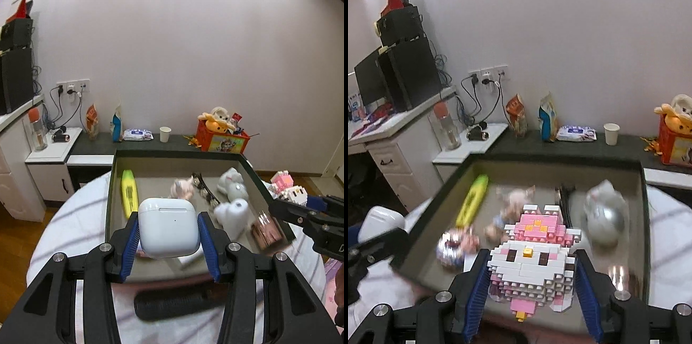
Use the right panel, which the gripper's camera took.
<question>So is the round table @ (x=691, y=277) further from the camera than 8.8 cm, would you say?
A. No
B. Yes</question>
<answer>B.</answer>
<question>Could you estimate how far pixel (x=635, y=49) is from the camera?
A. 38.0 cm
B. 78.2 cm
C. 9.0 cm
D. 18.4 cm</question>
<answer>B.</answer>
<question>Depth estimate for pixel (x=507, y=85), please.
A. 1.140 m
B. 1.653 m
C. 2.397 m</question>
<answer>A.</answer>
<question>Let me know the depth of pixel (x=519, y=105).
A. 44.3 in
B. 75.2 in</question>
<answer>A.</answer>
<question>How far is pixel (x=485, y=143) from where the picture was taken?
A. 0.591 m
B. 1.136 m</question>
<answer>B.</answer>
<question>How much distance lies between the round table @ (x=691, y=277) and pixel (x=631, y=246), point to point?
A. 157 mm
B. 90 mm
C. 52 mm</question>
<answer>B.</answer>
